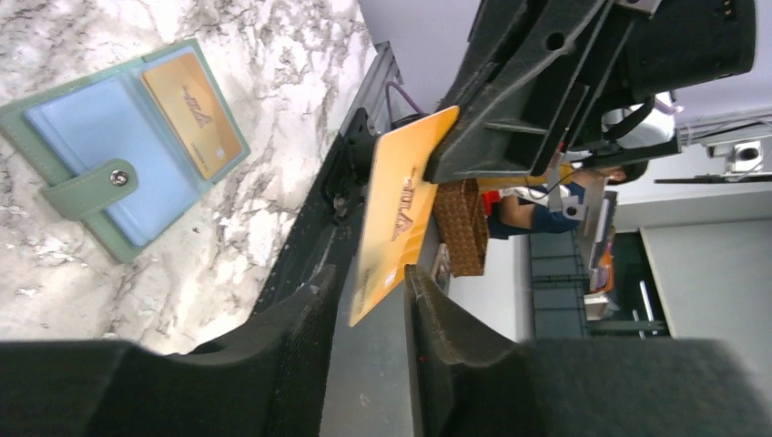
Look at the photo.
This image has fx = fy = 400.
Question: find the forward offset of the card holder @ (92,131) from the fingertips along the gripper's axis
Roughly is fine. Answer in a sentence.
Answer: The card holder @ (92,131) lies ahead of the gripper tips, along the gripper axis, by 11 cm.

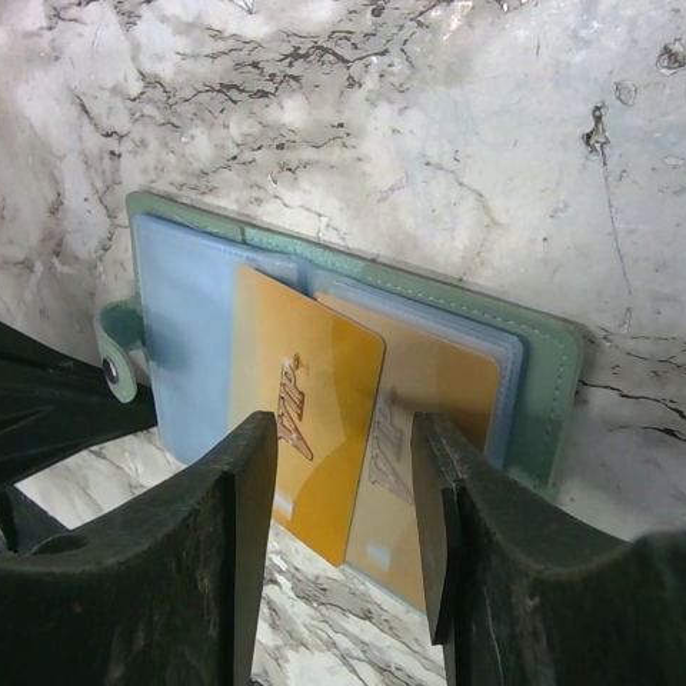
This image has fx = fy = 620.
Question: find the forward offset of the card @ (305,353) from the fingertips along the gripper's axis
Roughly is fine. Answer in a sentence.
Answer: The card @ (305,353) lies ahead of the gripper tips, along the gripper axis, by 3 cm.

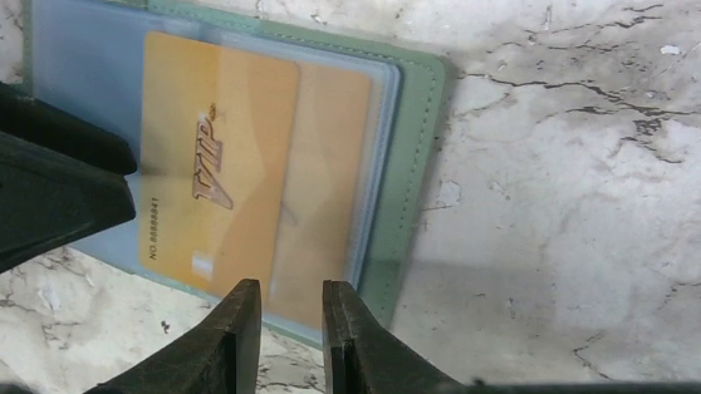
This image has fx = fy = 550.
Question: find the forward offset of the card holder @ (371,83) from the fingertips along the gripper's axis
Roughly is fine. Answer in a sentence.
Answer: The card holder @ (371,83) lies ahead of the gripper tips, along the gripper axis, by 5 cm.

